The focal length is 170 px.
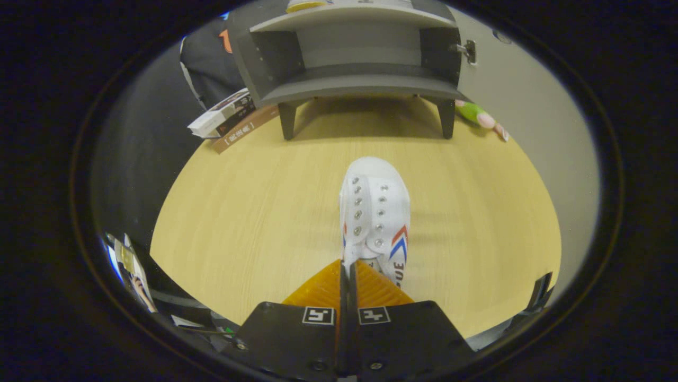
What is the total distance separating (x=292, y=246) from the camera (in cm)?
21.2

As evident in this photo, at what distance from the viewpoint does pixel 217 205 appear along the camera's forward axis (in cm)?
27.7

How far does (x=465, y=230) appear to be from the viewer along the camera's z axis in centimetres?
19.1

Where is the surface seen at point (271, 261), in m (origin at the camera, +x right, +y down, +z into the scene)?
(-0.095, 0.095, 0.201)

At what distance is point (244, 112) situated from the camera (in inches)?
15.27

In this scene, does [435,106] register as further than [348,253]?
Yes

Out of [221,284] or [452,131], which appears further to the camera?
[452,131]

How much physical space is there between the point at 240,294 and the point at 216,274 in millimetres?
62

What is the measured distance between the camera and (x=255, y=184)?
0.292m

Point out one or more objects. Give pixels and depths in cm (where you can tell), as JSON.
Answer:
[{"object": "toy", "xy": [479, 116], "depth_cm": 27.0}, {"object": "white shoe", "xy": [375, 212], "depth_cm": 14.4}, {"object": "shoe cabinet", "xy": [355, 63]}, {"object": "cabinet door", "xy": [522, 122]}]

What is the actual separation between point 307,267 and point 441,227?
18.1 centimetres

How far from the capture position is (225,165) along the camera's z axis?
34.7cm

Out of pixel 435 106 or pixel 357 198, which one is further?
pixel 435 106

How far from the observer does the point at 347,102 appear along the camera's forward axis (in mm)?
439

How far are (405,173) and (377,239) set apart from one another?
0.534 feet

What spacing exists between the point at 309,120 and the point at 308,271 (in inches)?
15.32

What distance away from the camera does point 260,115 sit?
40.7 centimetres

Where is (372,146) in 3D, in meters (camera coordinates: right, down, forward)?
(0.054, -0.112, 0.311)
